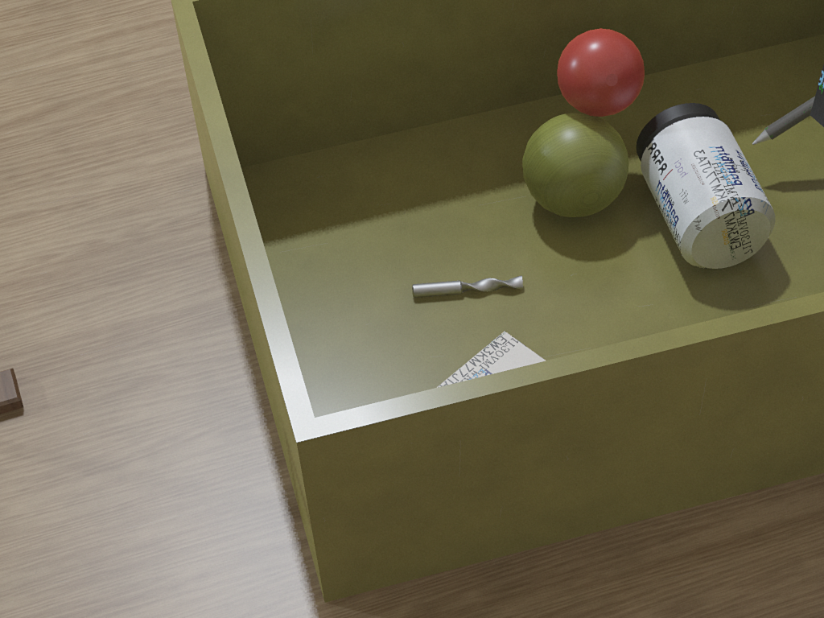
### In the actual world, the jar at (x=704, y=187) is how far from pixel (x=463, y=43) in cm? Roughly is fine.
22 cm

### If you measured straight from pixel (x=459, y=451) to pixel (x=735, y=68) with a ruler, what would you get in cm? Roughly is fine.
51 cm

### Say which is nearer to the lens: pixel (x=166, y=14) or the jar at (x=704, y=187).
the jar at (x=704, y=187)

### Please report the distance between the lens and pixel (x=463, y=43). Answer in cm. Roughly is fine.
140 cm

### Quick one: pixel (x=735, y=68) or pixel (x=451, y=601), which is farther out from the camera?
pixel (x=735, y=68)

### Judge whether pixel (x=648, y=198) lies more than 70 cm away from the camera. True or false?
true

